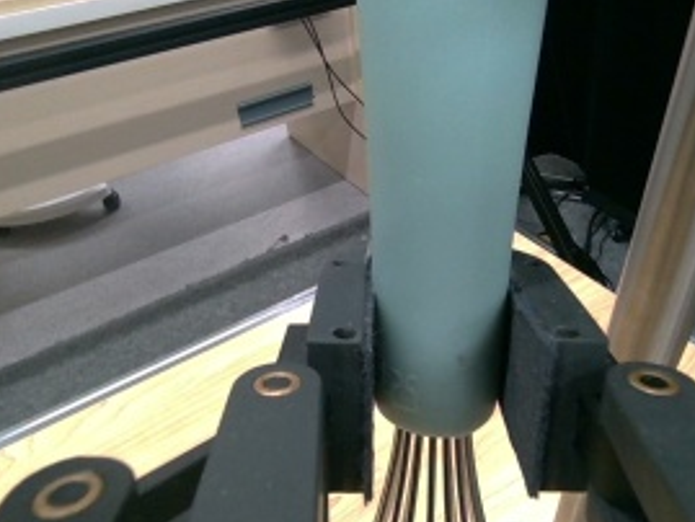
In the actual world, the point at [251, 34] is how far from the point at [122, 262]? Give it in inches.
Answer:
approximately 29.5 in
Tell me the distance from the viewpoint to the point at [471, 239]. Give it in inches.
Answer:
approximately 3.2 in
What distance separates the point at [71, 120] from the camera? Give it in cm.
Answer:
approximately 125.8 cm
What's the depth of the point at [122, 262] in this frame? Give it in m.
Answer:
approximately 1.652 m
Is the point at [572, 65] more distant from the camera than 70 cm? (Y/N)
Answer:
Y
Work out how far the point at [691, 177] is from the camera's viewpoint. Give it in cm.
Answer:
approximately 10.4 cm
